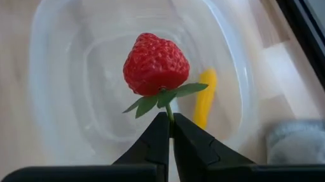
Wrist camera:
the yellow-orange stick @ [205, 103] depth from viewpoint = 20.4 cm.
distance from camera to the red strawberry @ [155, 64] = 11.0 cm.
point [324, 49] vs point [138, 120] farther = Point [324, 49].
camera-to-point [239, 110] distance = 21.8 cm.
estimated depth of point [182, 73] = 11.6 cm.
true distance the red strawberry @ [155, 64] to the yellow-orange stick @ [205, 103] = 10.7 cm.
